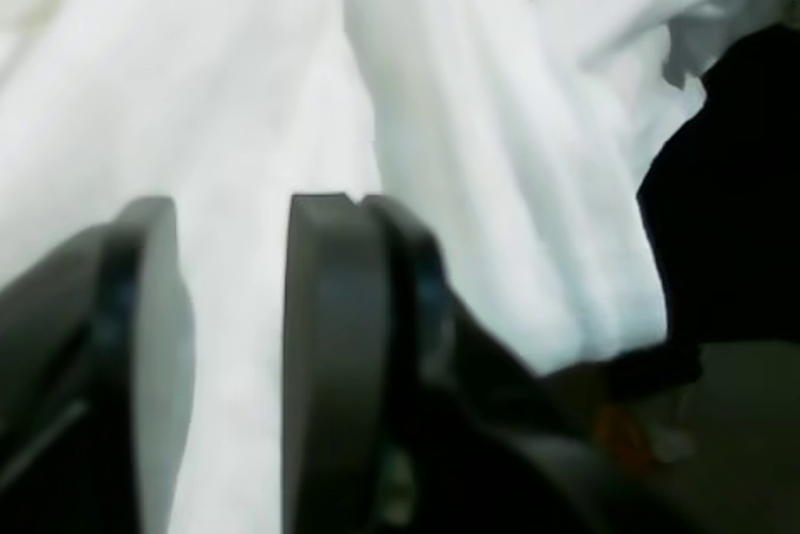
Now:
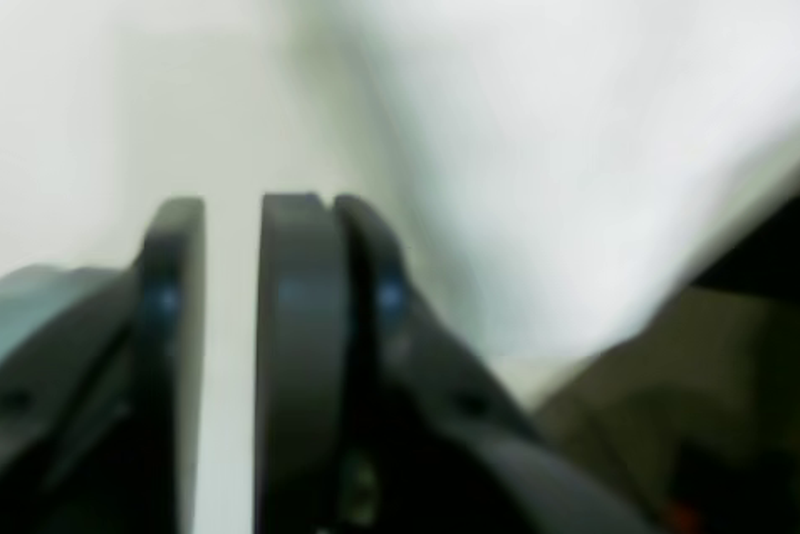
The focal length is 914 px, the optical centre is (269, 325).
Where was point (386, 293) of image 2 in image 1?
on the gripper
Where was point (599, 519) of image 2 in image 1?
on the gripper
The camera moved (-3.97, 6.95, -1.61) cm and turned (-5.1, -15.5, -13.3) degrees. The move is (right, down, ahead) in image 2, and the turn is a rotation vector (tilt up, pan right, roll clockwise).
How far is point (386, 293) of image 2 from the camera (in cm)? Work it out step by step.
In image 1: it moves with the camera, so can't triangulate
Depth ≈ 9.4 cm
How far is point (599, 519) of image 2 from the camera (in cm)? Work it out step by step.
In image 1: it moves with the camera, so can't triangulate
Depth ≈ 7.2 cm
